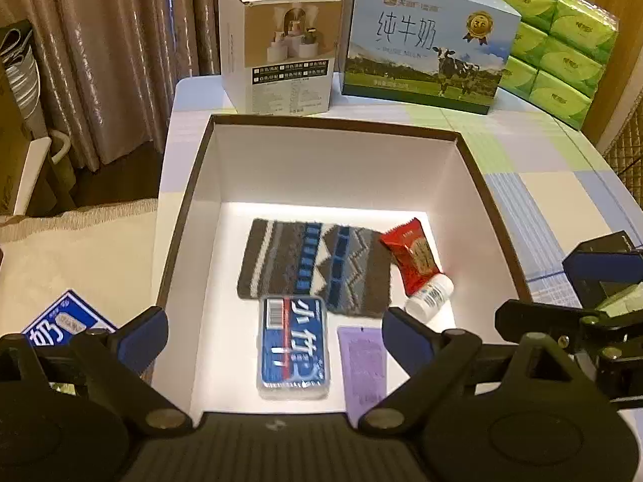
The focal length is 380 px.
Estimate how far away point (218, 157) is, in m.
0.354
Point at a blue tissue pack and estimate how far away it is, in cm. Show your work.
Location: (293, 354)
Opposite edges: (260, 347), (324, 347)
Size in the image = 324 - 260 = 64 px
Physical size ≈ 5.0 cm
Depth = focal length · physical size / size in the image = 380 · 5.0 / 64 = 29.7 cm
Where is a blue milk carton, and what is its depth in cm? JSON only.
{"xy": [60, 329], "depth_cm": 47.8}
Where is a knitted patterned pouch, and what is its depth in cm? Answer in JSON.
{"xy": [311, 269], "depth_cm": 33.1}
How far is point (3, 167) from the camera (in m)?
0.771
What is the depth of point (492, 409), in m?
0.054
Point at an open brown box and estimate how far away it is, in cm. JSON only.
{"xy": [471, 163], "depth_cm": 30.8}
